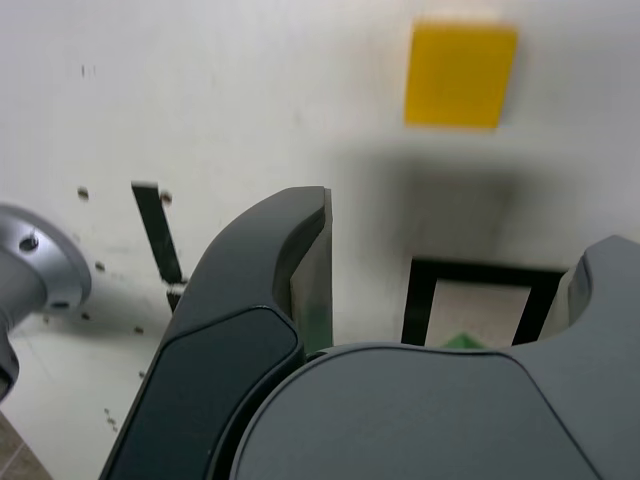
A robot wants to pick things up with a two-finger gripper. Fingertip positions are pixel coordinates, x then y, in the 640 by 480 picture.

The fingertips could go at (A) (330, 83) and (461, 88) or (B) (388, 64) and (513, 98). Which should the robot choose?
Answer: B

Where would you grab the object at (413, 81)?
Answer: [[383, 69], [522, 76]]

